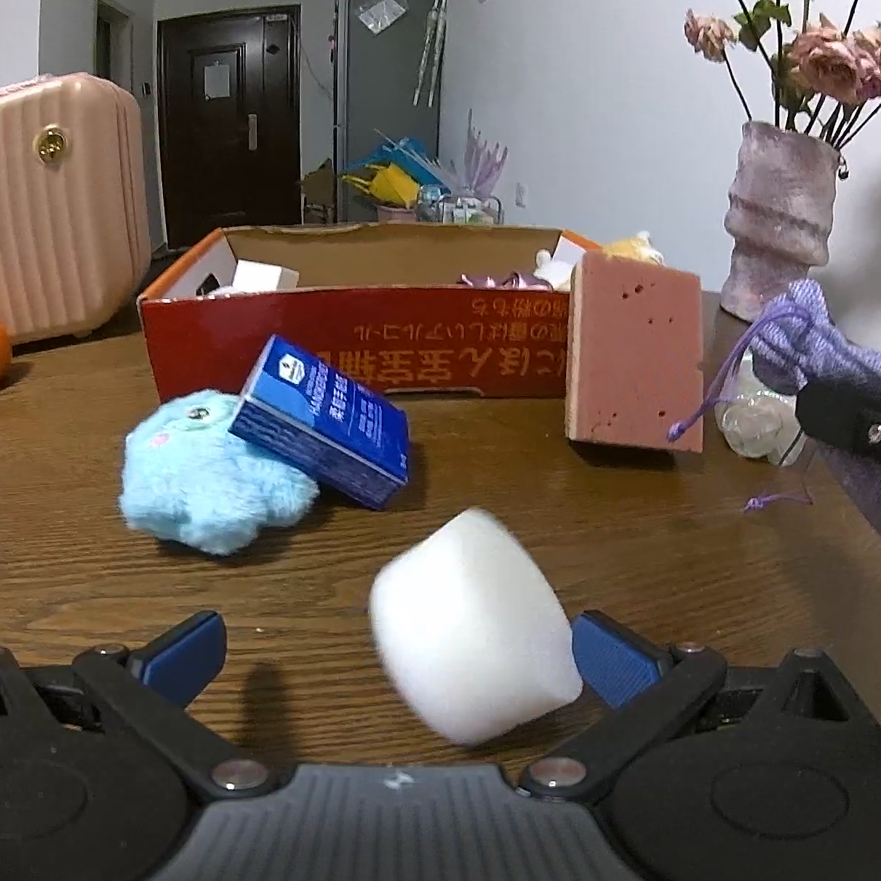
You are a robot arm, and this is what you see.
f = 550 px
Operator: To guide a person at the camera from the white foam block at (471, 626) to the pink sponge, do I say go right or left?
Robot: right
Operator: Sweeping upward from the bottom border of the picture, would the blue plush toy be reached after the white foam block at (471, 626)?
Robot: yes
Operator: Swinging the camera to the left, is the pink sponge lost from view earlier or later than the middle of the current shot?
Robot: earlier
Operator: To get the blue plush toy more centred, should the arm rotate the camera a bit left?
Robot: yes
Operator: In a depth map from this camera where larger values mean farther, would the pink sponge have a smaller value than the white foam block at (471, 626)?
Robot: no
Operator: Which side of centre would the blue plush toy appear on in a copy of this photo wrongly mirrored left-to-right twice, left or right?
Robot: left
